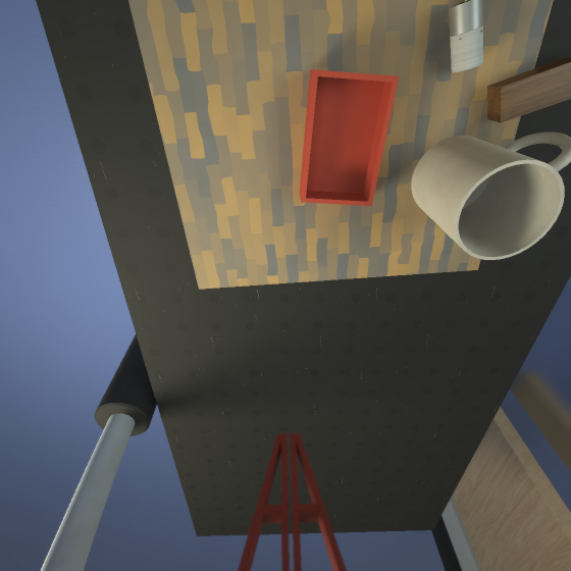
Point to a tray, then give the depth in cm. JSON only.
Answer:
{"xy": [345, 136], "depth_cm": 35.4}

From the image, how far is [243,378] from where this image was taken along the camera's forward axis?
0.553 m

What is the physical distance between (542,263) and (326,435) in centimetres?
45.2

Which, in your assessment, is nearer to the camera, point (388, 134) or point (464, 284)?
point (388, 134)

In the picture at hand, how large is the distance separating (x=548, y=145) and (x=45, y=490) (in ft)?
9.306

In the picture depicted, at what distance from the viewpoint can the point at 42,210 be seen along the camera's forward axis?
3.725 ft

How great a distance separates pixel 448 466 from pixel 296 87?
76.2 centimetres

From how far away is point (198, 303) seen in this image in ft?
1.540

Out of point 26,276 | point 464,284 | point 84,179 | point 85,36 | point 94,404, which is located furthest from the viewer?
point 94,404

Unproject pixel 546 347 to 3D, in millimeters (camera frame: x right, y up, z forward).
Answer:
(1024, -243, 1337)

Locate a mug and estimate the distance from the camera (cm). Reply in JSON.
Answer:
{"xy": [499, 200], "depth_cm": 36.1}

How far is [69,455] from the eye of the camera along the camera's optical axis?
1.893m

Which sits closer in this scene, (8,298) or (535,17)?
(535,17)

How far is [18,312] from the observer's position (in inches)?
53.46

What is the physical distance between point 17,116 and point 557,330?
1939mm

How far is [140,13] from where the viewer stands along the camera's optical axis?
0.980 ft

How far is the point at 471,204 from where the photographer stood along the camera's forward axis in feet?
1.298

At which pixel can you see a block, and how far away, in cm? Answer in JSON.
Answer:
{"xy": [529, 91], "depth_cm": 31.8}

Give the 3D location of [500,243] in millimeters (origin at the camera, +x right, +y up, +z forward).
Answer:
(207, 41, 328)

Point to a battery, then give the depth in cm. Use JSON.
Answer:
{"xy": [466, 35], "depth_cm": 29.3}

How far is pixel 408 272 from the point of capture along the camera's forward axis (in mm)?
451
